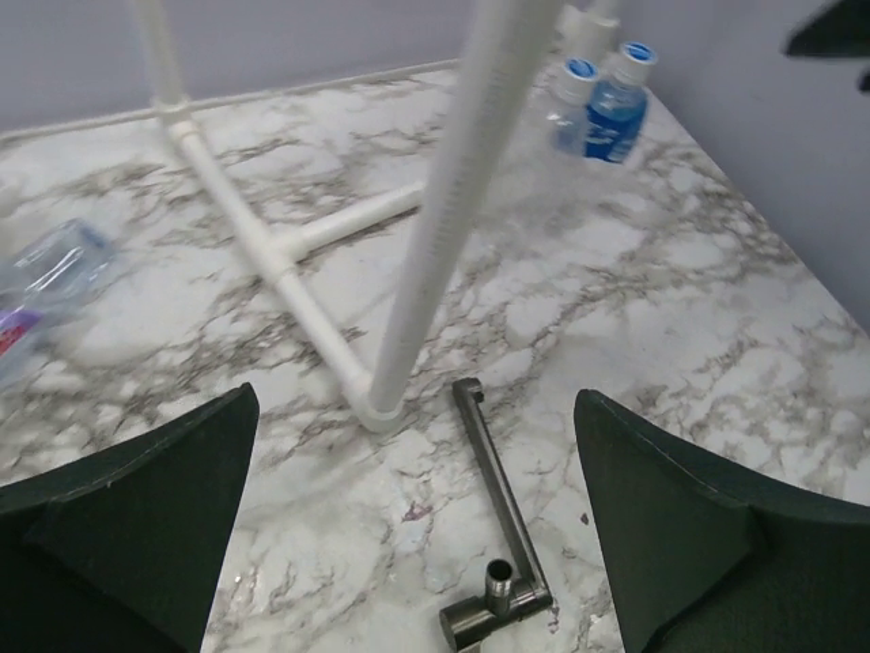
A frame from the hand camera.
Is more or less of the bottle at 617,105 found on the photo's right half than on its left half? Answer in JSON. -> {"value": "more"}
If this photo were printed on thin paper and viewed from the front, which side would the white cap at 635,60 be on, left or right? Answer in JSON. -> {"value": "right"}
